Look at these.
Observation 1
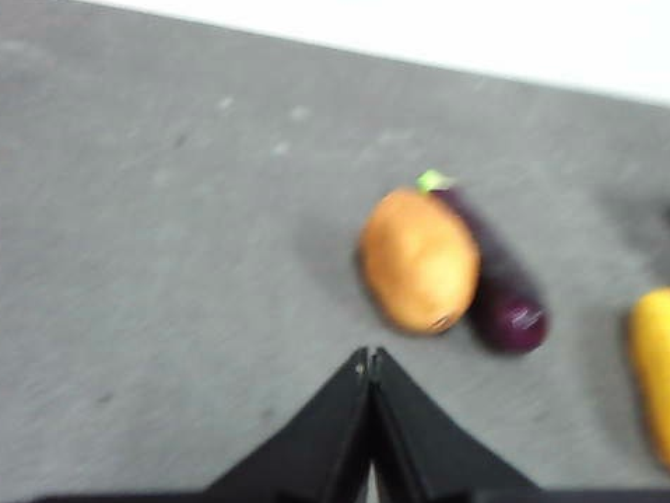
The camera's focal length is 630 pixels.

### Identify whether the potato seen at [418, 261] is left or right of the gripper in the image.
To grasp the potato seen at [418, 261], the jaws have to slide right.

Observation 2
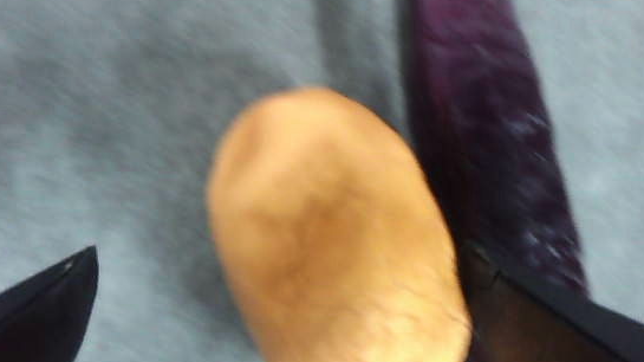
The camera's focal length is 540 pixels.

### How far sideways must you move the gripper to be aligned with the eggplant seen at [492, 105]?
Measured left/right from the fingertips, the eggplant seen at [492, 105] sits 58 millimetres right.

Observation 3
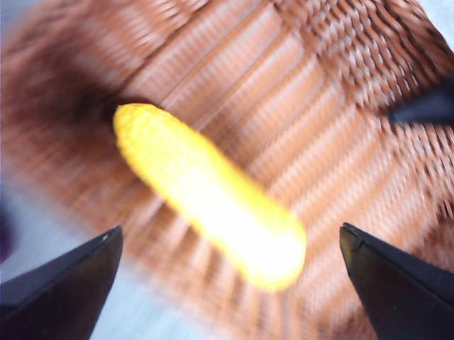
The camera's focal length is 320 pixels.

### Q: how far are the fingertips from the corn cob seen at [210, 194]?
The gap from the gripper tips to the corn cob seen at [210, 194] is around 89 millimetres.

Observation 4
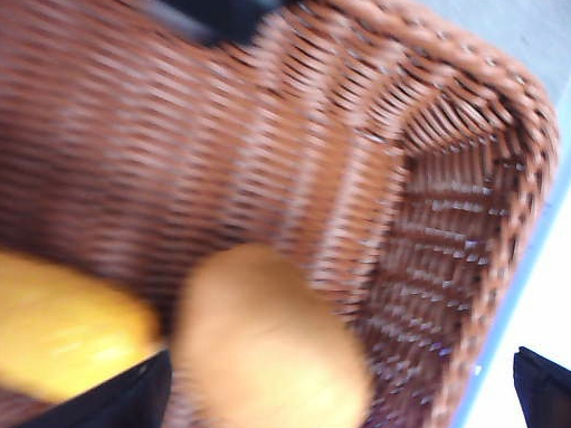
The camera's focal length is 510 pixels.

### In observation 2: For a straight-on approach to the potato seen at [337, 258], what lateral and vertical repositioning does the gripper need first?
Pointing the fingers straight at the potato seen at [337, 258] calls for a shift of 13 millimetres right and 5 millimetres up.

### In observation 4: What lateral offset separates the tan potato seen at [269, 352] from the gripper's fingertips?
Measured left/right from the fingertips, the tan potato seen at [269, 352] sits 30 millimetres left.

